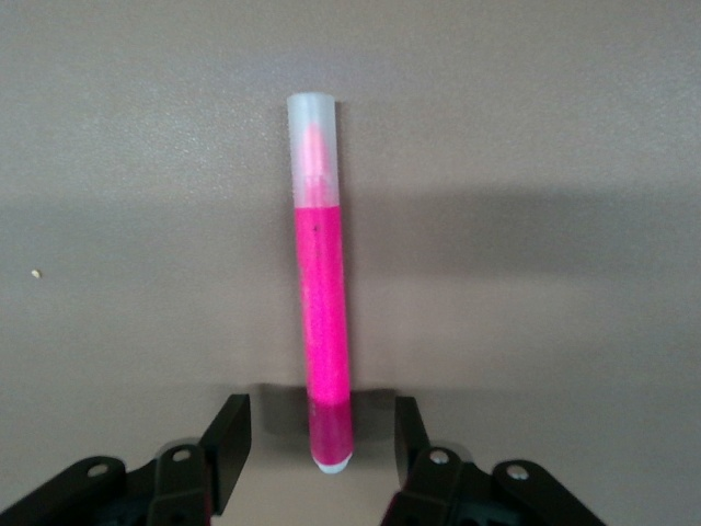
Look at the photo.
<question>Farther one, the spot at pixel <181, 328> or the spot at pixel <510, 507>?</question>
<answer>The spot at pixel <181, 328>.</answer>
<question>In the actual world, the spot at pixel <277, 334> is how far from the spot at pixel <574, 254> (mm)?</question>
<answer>Approx. 111 millimeters.</answer>
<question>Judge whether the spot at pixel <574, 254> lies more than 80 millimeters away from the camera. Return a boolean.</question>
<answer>True</answer>
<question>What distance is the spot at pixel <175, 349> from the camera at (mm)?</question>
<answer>Approx. 164 millimeters.</answer>
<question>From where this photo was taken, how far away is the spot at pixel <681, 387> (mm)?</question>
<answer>Approx. 155 millimeters.</answer>
